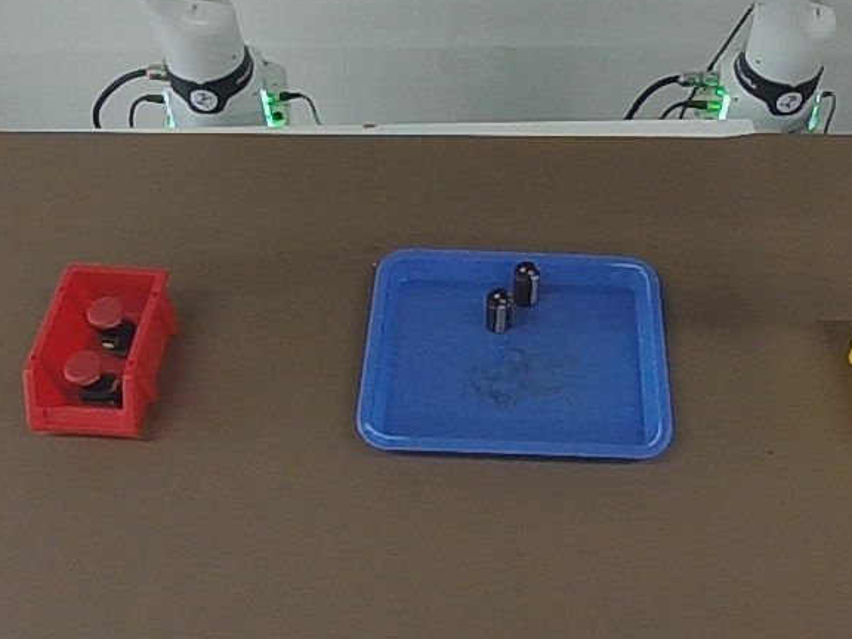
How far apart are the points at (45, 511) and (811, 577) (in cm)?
77.1
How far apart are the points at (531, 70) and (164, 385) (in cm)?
120.6
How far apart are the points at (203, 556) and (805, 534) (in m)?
0.60
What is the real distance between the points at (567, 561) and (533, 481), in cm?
9.1
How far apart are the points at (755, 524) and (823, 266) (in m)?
0.36
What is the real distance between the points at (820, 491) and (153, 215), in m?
0.86
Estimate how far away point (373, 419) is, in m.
0.96
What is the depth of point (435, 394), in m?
1.00
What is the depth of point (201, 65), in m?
1.24
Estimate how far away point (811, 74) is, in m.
1.29
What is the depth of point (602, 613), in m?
0.87
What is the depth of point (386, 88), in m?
1.96
